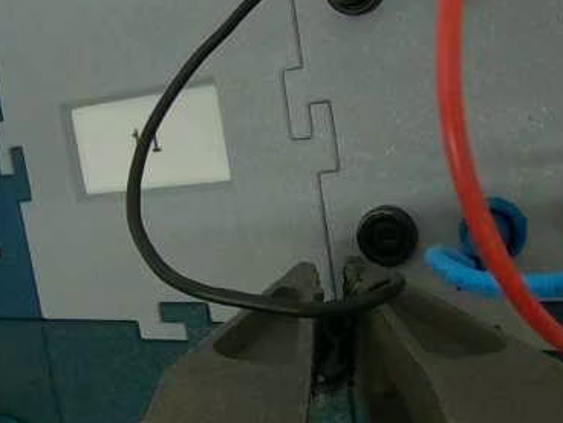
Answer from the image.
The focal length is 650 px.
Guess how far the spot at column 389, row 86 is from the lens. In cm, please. 14.5 centimetres
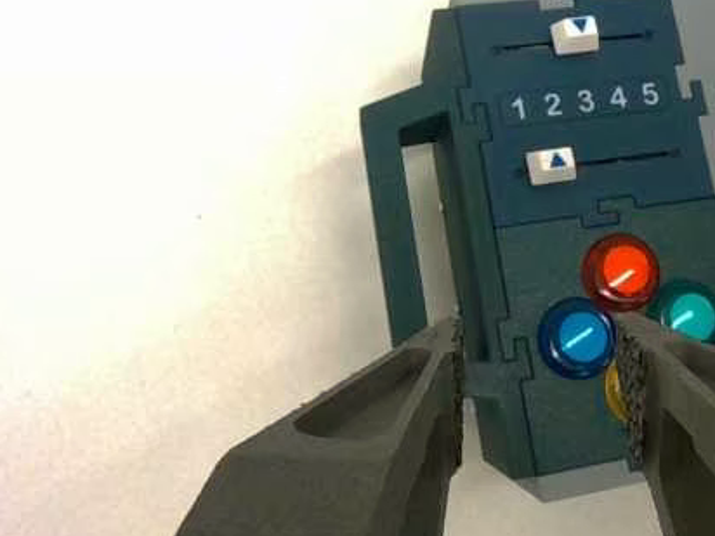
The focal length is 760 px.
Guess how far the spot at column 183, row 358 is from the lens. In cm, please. 38.8 centimetres
